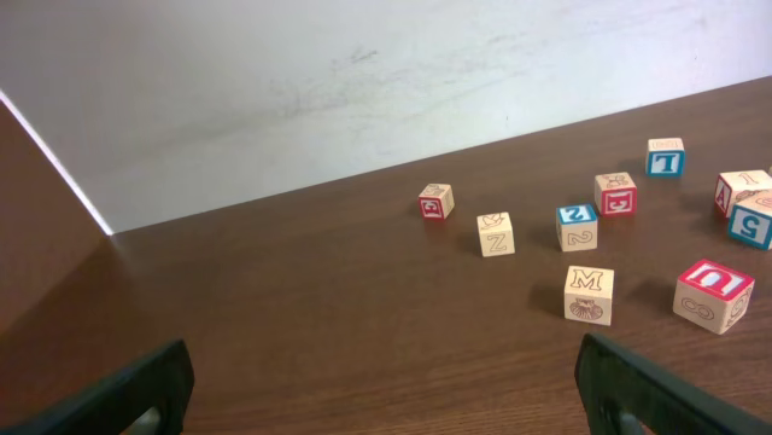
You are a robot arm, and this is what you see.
The tan block at pixel [588, 290]: still ahead of the fingertips after they advance 9 cm in the direction they face?
Answer: yes
Left or right of the gripper: the tan block at pixel [588, 290]?
Answer: Right for the tan block at pixel [588, 290].
